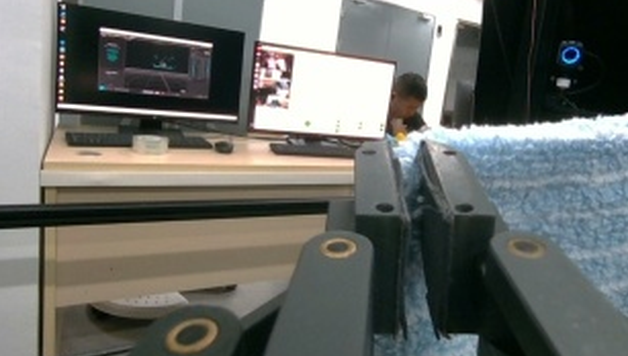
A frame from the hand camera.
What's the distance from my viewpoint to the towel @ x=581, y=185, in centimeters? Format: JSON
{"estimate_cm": 12.2}
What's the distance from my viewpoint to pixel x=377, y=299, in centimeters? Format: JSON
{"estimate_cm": 8.0}
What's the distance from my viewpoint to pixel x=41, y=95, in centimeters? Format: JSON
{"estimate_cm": 114.1}
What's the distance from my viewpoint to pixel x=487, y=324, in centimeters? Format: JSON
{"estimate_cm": 7.4}
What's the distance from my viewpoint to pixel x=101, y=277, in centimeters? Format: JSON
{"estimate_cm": 133.2}
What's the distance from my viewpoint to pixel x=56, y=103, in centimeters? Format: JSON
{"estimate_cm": 149.6}
